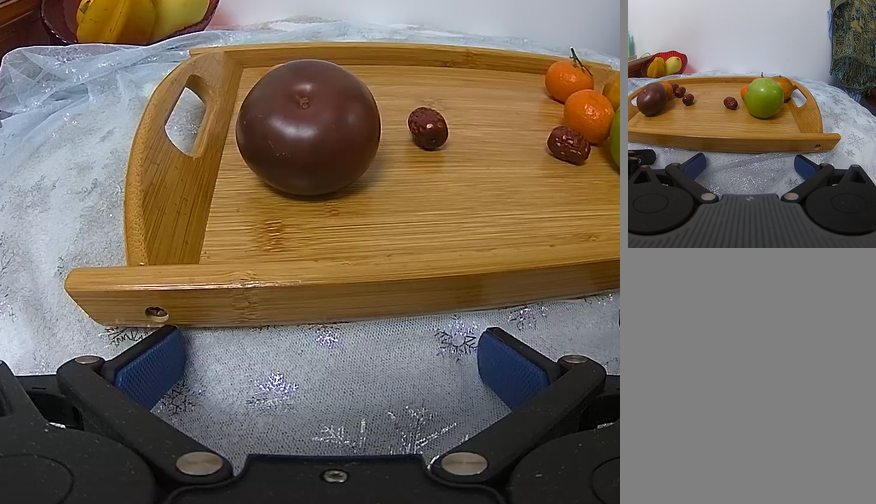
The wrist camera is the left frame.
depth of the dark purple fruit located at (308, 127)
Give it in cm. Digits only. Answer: 17.7
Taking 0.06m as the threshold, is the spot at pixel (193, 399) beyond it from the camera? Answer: yes
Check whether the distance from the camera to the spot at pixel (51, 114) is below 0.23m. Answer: no
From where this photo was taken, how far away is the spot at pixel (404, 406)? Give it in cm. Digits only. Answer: 13.9
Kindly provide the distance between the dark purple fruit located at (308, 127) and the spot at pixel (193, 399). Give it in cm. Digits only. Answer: 11.2
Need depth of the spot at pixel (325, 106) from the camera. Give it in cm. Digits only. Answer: 17.9
